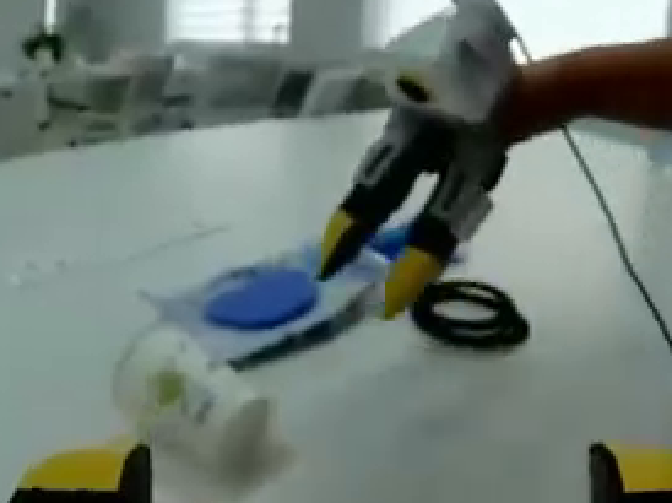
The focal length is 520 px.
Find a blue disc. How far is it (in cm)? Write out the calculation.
Pixel: (266, 298)
Edges: (204, 311), (317, 288)
Size in pixels = √((317 − 204)² + (311 − 288)²) = 115 px
True size ≈ 10.3 cm
Distance = focal length × true size ÷ size in pixels = 520 × 10.3 ÷ 115 = 46.6 cm
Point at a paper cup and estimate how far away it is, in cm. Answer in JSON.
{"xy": [185, 401], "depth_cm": 26.5}
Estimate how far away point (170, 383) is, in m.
0.270
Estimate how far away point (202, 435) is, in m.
0.261
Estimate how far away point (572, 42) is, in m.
2.242
